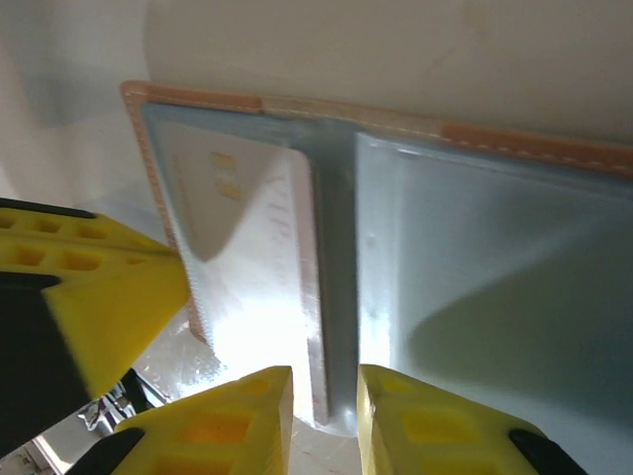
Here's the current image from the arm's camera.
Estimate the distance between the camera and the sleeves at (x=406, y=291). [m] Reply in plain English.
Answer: The distance from the camera to the sleeves at (x=406, y=291) comes out to 0.087 meters.
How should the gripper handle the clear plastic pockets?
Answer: Hold them gently by the edge so the thin plastic doesn't crease or tear.
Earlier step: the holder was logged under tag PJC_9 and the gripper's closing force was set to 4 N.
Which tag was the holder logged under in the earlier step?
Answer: The holder was logged under tag PJC_9.
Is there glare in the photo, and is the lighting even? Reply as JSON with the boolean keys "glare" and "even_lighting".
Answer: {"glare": true, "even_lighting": false}
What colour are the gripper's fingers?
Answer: The gripper's fingers are yellow with black parts.
